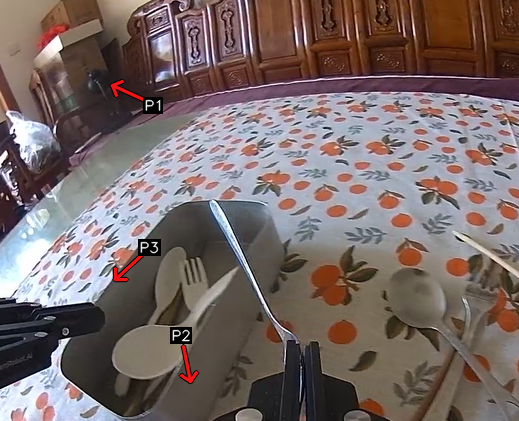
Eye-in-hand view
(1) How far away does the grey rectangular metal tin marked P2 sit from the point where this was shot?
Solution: approximately 19 centimeters
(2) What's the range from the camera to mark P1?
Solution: approximately 177 centimeters
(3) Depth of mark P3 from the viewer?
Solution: approximately 28 centimeters
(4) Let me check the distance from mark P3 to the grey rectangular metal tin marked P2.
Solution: approximately 13 centimeters
